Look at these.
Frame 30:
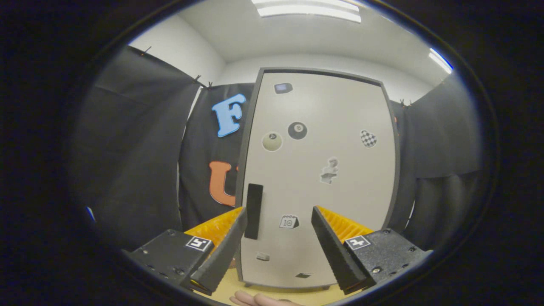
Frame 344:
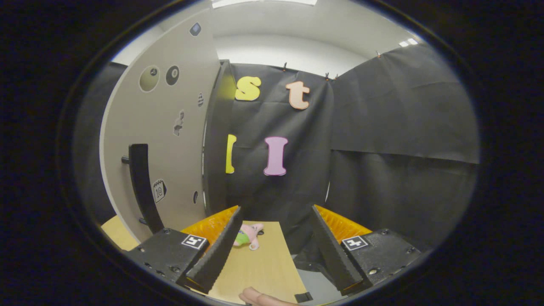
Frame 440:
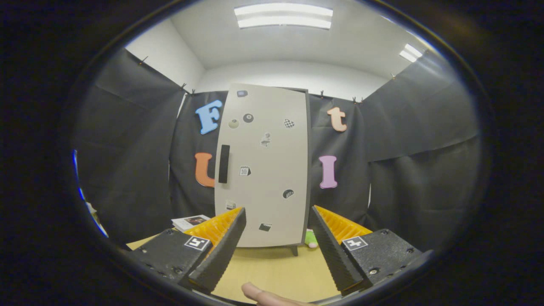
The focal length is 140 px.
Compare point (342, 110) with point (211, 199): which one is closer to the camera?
Of point (342, 110) and point (211, 199), the one in front from the camera's view is point (211, 199).
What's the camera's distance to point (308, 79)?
The distance from the camera to point (308, 79) is 139.2 cm.
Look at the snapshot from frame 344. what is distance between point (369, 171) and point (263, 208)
As the crow flies, point (369, 171) to point (263, 208) is 81.8 cm.
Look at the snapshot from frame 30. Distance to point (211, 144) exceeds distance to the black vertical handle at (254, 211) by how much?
Subtracting the depth of the black vertical handle at (254, 211) from that of point (211, 144) gives 76.3 cm.
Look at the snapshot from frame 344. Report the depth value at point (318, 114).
The camera sees point (318, 114) at a depth of 100.6 cm.
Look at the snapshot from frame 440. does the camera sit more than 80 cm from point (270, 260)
No.
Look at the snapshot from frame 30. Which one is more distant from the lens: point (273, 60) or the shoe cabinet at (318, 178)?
Measured from the camera, the farther of point (273, 60) and the shoe cabinet at (318, 178) is point (273, 60).
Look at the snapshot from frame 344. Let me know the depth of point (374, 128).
The distance between the lens and point (374, 128) is 61.5 cm.
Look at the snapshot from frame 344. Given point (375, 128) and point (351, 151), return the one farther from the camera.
Of point (375, 128) and point (351, 151), the one with the larger depth is point (351, 151).
